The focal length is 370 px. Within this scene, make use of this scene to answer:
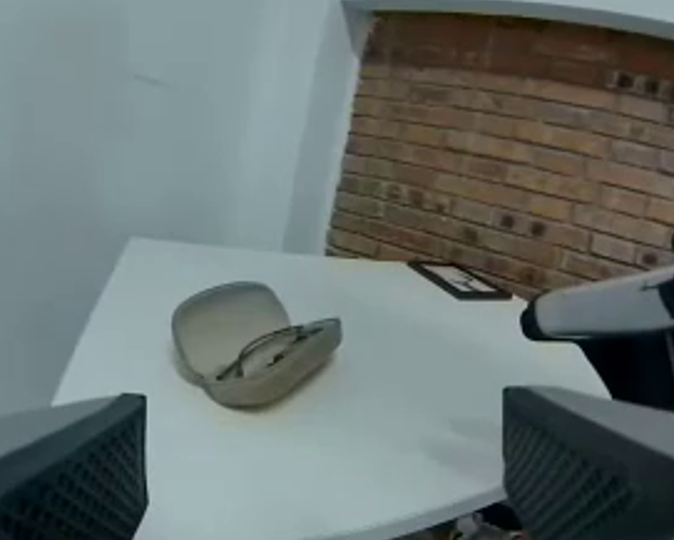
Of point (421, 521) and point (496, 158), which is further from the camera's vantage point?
point (496, 158)

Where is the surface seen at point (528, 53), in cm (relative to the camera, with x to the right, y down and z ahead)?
(50.1, -54.6, 80.7)

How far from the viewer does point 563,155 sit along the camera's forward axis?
2.697 feet

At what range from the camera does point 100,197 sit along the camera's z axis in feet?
2.116

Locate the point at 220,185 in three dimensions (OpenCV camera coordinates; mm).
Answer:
(-297, -210, 906)

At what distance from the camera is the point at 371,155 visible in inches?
41.19

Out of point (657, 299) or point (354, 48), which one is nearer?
point (657, 299)

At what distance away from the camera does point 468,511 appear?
27.6cm

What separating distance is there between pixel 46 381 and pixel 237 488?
0.657 meters

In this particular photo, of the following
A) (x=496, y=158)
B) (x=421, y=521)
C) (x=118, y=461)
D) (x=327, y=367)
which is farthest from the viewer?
(x=496, y=158)

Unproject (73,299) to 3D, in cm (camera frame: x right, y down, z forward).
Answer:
(-51.7, 7.1, 65.6)

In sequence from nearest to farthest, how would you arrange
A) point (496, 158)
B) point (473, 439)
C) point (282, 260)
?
point (473, 439) < point (282, 260) < point (496, 158)

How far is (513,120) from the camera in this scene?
0.859 metres

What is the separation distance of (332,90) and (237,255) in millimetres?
555

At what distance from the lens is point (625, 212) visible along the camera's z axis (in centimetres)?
77.7

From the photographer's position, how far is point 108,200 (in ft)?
2.167

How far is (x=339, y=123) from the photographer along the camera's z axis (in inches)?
40.86

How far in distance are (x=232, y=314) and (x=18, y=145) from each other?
0.480 metres

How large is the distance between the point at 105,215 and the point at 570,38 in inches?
45.69

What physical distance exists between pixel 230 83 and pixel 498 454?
894 millimetres

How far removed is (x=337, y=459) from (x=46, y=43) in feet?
2.356

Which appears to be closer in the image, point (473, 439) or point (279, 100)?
point (473, 439)

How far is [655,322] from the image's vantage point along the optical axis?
15.4cm
